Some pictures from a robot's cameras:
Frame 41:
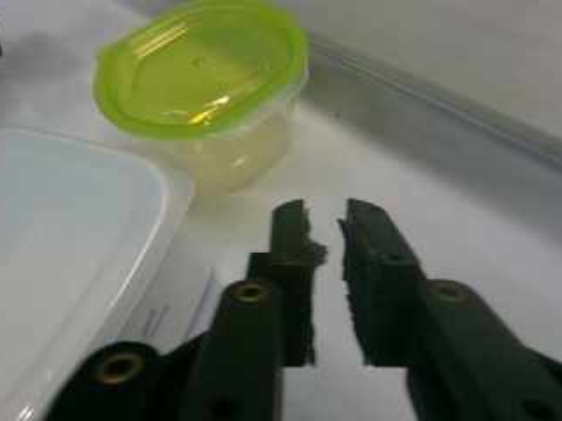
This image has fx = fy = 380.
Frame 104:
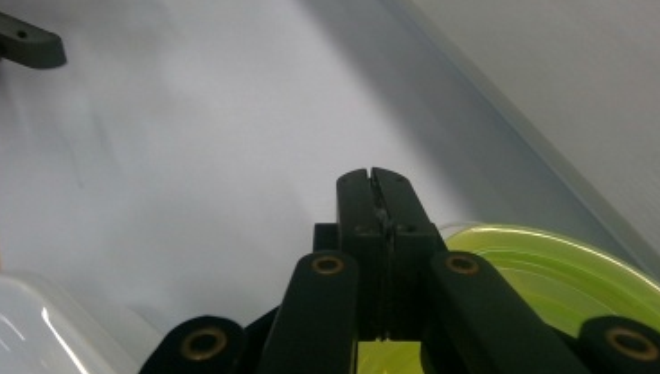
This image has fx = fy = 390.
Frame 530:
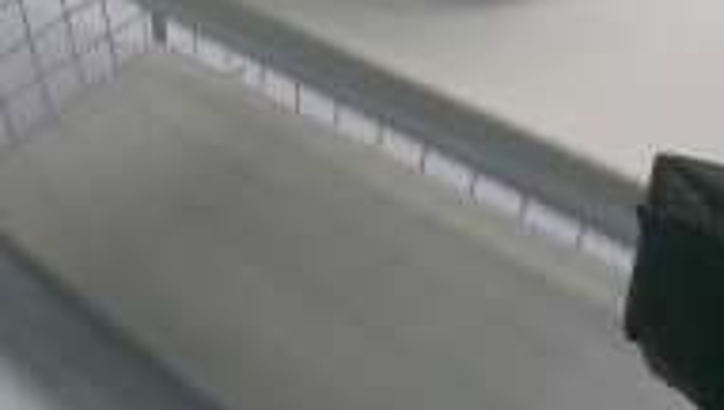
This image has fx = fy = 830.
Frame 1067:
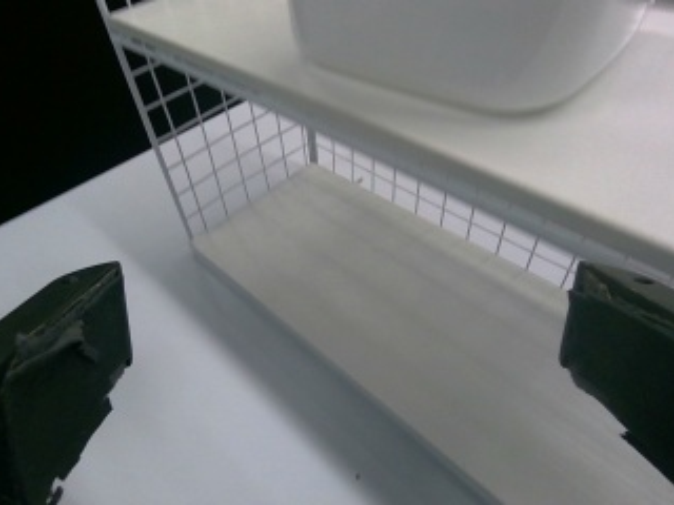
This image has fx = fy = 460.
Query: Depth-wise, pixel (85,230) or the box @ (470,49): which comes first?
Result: Closer: the box @ (470,49)
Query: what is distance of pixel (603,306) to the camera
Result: 3.2 inches or so.
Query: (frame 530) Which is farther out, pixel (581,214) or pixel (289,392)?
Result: That's pixel (289,392).
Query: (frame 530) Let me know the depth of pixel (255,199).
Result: About 15.3 inches.
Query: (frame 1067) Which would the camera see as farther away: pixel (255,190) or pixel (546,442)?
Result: Pixel (255,190) lies farther out.
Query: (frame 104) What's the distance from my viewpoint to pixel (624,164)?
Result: Estimated at 6.1 inches.
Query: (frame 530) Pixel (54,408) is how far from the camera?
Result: 12.9 inches.
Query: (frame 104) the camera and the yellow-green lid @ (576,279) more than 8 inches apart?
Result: No.
